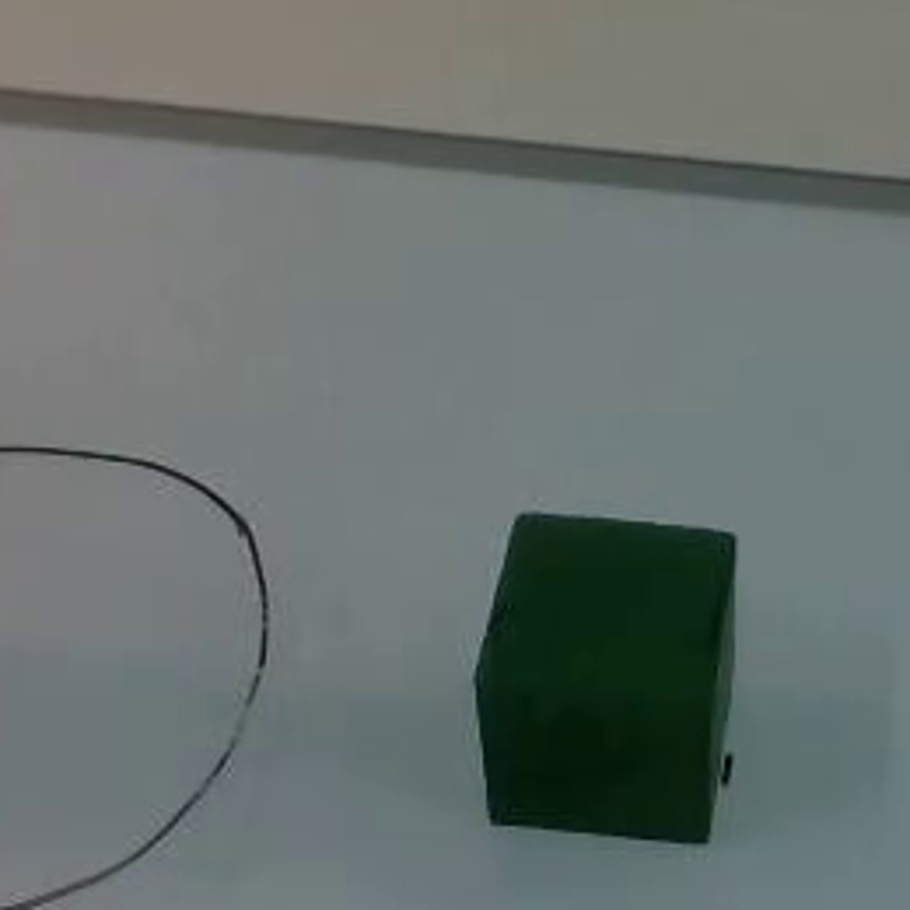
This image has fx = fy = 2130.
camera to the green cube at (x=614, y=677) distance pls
It's about 431 millimeters away.
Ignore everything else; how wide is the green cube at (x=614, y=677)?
About 51 millimeters, judging by the image.
